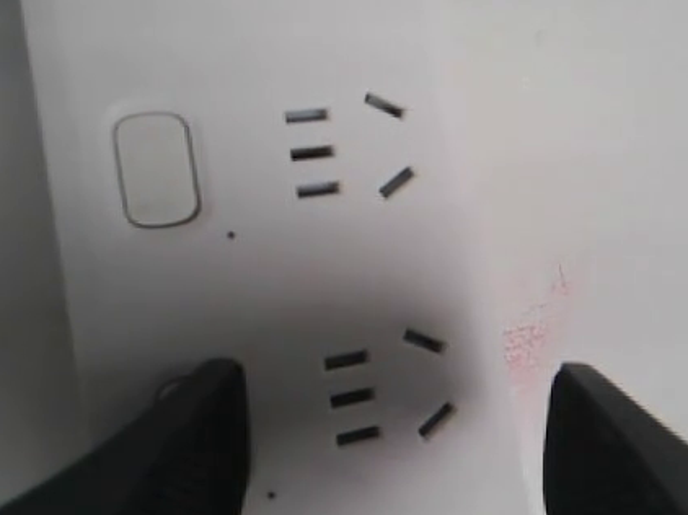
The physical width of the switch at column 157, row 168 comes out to 11 mm.
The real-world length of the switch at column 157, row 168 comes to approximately 17 mm.
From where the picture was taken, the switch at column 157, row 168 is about 123 mm away.
